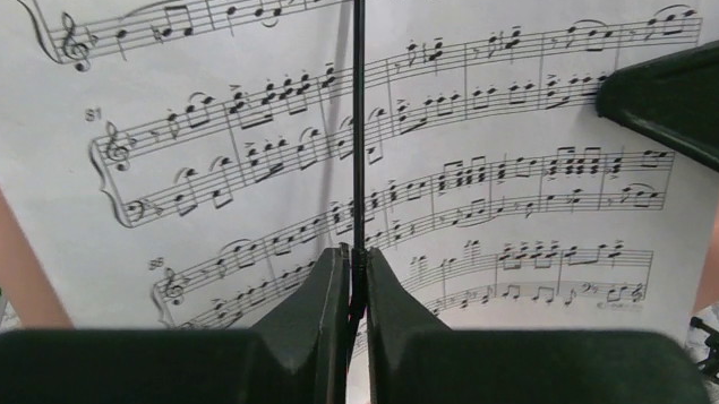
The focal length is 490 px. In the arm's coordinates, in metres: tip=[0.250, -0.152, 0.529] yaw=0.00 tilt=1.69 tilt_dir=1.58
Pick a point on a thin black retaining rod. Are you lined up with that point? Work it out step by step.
Thin black retaining rod: at (359, 83)
Going straight down, the gripper lands at: (356, 252)
Offset right in the image: about -0.002 m
Offset up in the image: about 0.024 m
Image right, in the arm's axes = (cos(yaw), sin(yaw)) = (cos(0.00), sin(0.00)) = (1.000, 0.000)
Image up, in the arm's axes = (-sin(yaw), cos(yaw)) = (0.000, 1.000)
Move = offset right * image right + offset up * image up = -0.002 * (1.000, 0.000) + 0.024 * (0.000, 1.000) = (-0.002, 0.024) m
Target = tip + move = (0.250, -0.152) + (-0.002, 0.024) = (0.248, -0.128) m
Length of the move = sqrt((-0.002)^2 + 0.024^2) = 0.024 m
Lined up (within 0.02 m)? 0.024 >= 0.02, so no
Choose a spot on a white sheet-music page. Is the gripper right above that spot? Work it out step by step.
White sheet-music page: at (516, 142)
Going straight down, the gripper lands at: (356, 252)
Offset right in the image: about 0.054 m
Offset up in the image: about 0.037 m
Image right, in the arm's axes = (cos(yaw), sin(yaw)) = (cos(0.00), sin(0.00)) = (1.000, 0.000)
Image up, in the arm's axes = (-sin(yaw), cos(yaw)) = (0.000, 1.000)
Move = offset right * image right + offset up * image up = 0.054 * (1.000, 0.000) + 0.037 * (0.000, 1.000) = (0.054, 0.037) m
Target = tip + move = (0.250, -0.152) + (0.054, 0.037) = (0.304, -0.115) m
Length of the move = sqrt(0.054^2 + 0.037^2) = 0.065 m
Lined up (within 0.02 m)? 0.065 >= 0.02, so no
